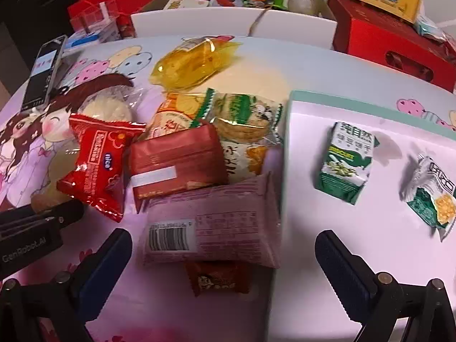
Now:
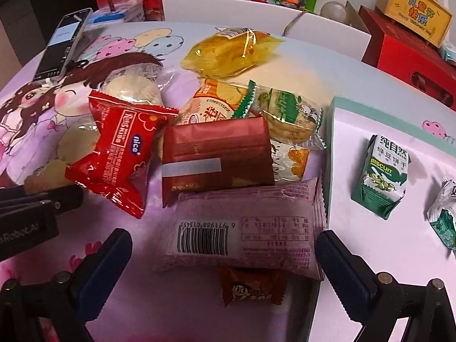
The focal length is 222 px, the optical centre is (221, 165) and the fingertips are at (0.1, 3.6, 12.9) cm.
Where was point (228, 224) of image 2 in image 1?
[185, 223]
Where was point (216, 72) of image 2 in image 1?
[179, 84]
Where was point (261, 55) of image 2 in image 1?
[221, 61]
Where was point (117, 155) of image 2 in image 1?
[93, 171]
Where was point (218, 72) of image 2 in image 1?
[181, 84]
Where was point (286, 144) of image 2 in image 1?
[243, 144]
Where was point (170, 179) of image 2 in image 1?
[137, 188]
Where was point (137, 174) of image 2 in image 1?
[111, 185]
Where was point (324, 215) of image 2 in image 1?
[276, 206]
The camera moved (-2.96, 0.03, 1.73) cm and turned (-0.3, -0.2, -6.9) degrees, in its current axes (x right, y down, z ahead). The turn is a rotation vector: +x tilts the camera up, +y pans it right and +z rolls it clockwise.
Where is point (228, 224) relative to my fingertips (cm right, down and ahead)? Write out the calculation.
In image 1: (185, 223)
Lens distortion: small
With the camera's turn undone = (185, 223) rotated by (0.3, 0.2, 6.9) degrees = (179, 217)
Disparity in x = 179 − 228 = -49 px
Pixels from centre = 179 − 221 = -42 px
Depth = (focal length × move right − pixels from centre × move ahead) / disparity = (222 × (-2.96) − (-42) × 1.73) / (-49) = (-657.12 − (-72.66)) / (-49) = -584.46 / (-49) = 11.9 cm
Right of the camera = (x − centre x) × depth / focal length = (228 − 221) × 11.9 / 222 = 0.4 cm
Down from the camera = (y − centre y) × depth / focal length = (224 − 165) × 11.9 / 222 = 3.2 cm
From the fingertips = (right, down, depth) − fingertips = (0.4, 3.2, 11.9) − (0.1, 3.6, 12.9) = (0.3, -0.4, -1.0) cm
Would the fingertips close on that exact spot? yes
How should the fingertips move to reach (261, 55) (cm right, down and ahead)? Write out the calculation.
In image 1: (221, 61)
Lens distortion: too large to triangulate
Estimated depth ≈ 23.2 cm
Right of the camera ≈ 4.6 cm
Down from the camera ≈ -12.8 cm
From the fingertips = (right, down, depth) − fingertips = (4.6, -12.8, 23.2) − (0.1, 3.6, 12.9) = (4.5, -16.4, 10.3) cm
Would the fingertips close on that exact spot? no
